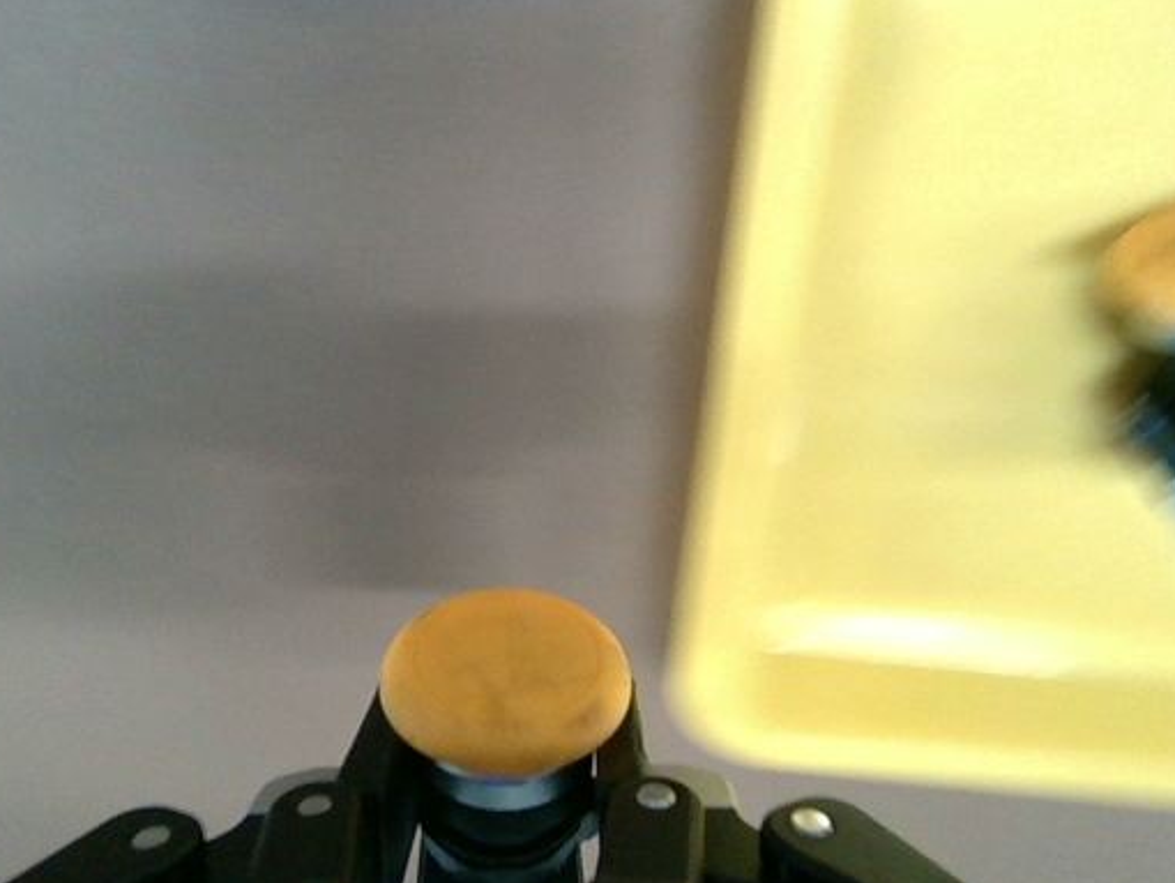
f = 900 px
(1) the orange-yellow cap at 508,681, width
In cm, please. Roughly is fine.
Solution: 4 cm
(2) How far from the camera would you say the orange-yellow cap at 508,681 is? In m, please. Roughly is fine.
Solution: 0.13 m
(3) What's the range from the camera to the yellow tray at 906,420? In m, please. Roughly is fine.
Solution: 0.24 m
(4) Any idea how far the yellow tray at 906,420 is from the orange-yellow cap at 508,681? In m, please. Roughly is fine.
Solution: 0.15 m
